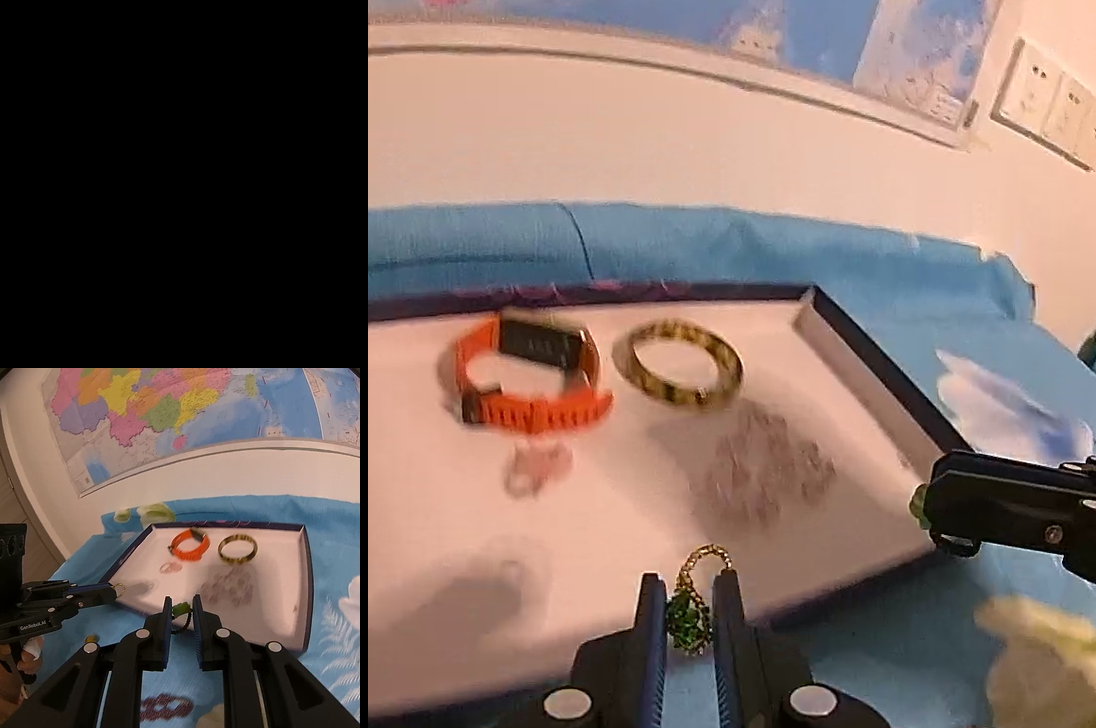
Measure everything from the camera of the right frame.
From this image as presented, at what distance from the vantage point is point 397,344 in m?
0.238

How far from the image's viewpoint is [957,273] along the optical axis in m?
0.554

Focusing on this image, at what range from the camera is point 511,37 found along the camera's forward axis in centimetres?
26.4

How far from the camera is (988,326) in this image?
51.9 centimetres

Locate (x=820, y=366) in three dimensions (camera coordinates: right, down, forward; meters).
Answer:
(0.053, 0.001, 0.349)

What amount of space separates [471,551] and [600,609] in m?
0.050

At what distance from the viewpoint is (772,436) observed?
279 mm

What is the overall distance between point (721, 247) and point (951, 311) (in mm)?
249

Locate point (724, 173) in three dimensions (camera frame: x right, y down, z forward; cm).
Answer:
(-0.4, -13.3, 39.0)

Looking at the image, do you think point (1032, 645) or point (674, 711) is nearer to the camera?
point (674, 711)

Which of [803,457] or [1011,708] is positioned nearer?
[1011,708]

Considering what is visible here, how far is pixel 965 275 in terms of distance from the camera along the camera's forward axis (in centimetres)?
56.2

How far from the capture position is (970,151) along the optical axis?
49.4cm

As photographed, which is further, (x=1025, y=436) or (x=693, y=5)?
(x=1025, y=436)

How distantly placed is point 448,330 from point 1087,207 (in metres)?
0.764

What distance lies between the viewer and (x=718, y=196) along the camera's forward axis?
398mm

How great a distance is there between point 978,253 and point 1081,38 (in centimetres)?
28.2

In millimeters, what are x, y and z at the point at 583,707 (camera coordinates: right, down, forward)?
(-21, 49, 71)

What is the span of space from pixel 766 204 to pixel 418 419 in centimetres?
29.4

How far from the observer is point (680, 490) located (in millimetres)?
234

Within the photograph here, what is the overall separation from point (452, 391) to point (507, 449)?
1.67 inches

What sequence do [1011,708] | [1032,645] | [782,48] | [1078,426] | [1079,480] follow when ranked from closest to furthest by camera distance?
[1079,480] → [1011,708] → [1032,645] → [782,48] → [1078,426]

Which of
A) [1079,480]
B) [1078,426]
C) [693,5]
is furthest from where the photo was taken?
[1078,426]
